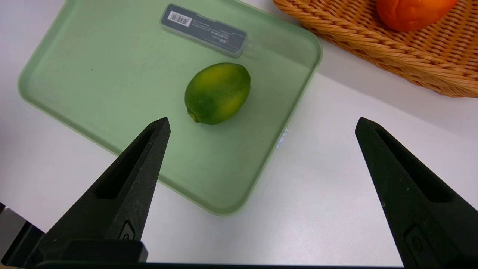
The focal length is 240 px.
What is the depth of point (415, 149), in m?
0.30
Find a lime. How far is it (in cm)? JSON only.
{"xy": [218, 88], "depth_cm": 27.2}
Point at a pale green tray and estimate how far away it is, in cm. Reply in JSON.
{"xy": [110, 70], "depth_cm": 35.5}
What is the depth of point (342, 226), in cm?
29.4
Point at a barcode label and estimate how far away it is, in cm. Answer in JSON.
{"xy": [174, 17], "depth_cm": 33.9}
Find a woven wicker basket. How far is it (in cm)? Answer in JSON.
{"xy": [438, 69], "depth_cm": 22.7}
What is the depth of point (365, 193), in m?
0.30
